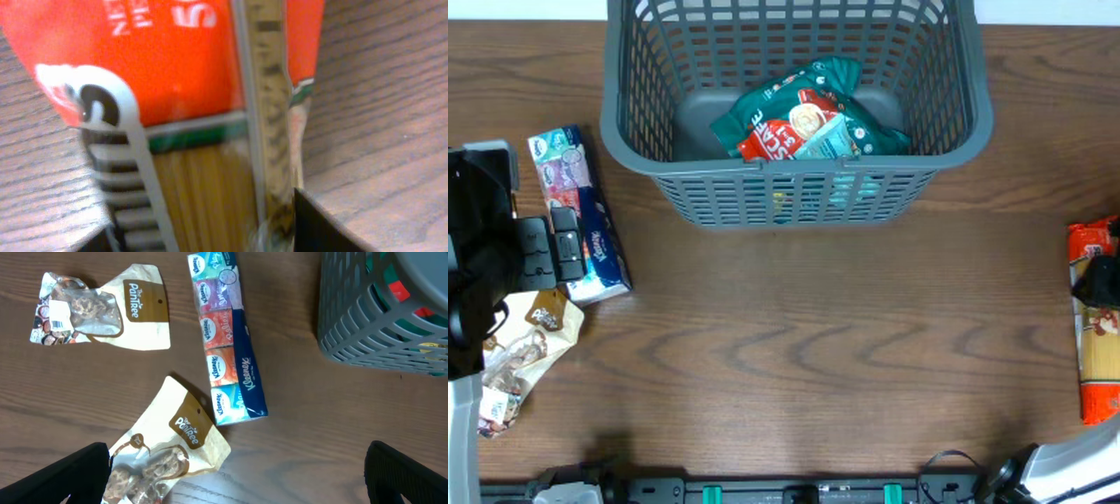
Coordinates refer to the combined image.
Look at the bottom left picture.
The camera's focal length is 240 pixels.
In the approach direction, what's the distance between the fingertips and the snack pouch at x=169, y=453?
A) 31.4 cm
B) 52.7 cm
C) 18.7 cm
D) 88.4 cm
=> C
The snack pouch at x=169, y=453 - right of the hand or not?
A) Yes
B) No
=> B
